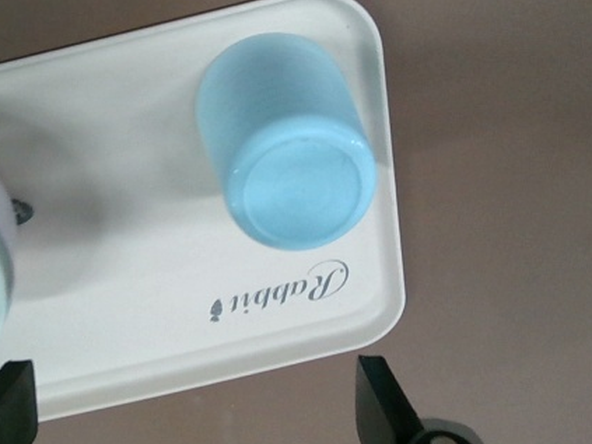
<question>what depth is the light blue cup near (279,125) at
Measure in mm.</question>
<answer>About 190 mm.</answer>
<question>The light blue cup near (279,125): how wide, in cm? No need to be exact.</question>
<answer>About 6 cm.</answer>
